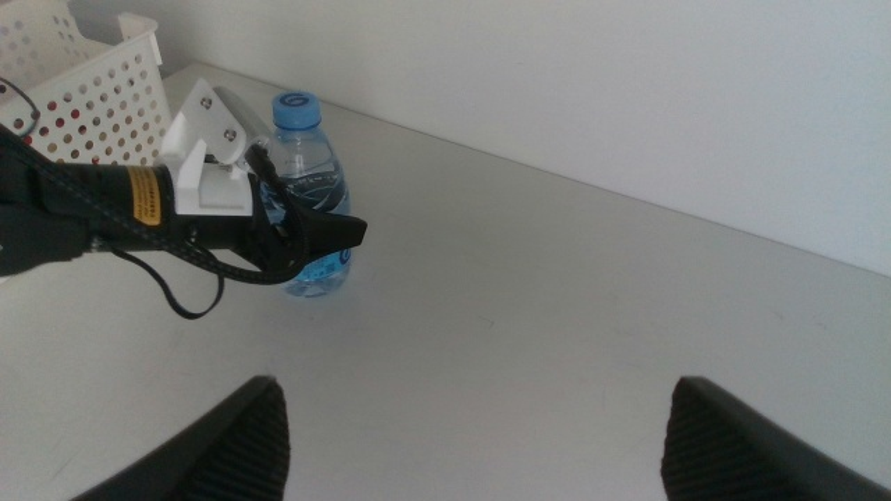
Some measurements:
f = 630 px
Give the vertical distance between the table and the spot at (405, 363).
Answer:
Approximately 0.0 cm.
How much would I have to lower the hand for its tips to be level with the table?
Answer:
Approximately 28.0 cm.
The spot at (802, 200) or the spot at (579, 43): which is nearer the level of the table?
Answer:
The spot at (802, 200).
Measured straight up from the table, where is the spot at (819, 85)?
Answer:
Approximately 15.8 cm.
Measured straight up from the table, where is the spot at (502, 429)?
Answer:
Approximately 0.0 cm.
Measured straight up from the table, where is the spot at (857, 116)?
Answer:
Approximately 14.0 cm.
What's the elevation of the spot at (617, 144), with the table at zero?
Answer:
Approximately 6.3 cm.
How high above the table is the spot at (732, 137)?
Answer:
Approximately 9.8 cm.
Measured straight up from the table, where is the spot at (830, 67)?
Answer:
Approximately 17.3 cm.
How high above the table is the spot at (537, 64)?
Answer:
Approximately 12.6 cm.
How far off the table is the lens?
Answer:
Approximately 38.4 cm.
